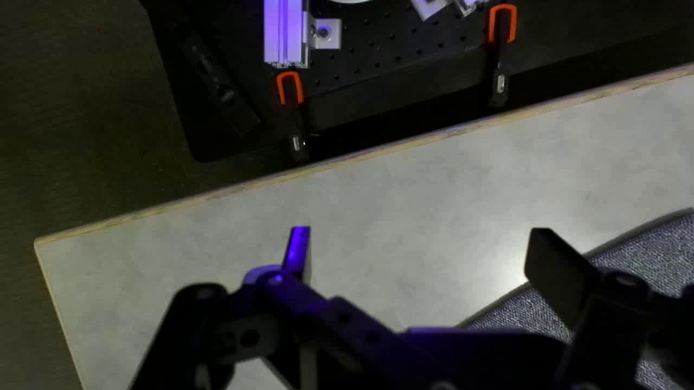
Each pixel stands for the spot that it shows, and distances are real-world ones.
The straight-line distance between the spot at pixel (117, 54) and the spot at pixel (72, 44) is 0.18 meters.
The straight-line distance between the spot at pixel (518, 304) and the spot at pixel (313, 228) is 0.26 meters.
The straight-line distance between the spot at pixel (145, 273) and the spot at pixel (88, 32) is 1.26 meters.
The spot at pixel (145, 273) is at a depth of 0.57 meters.
From the viewpoint, the spot at pixel (88, 32) is farther than the spot at pixel (518, 304) by approximately 0.94 meters.
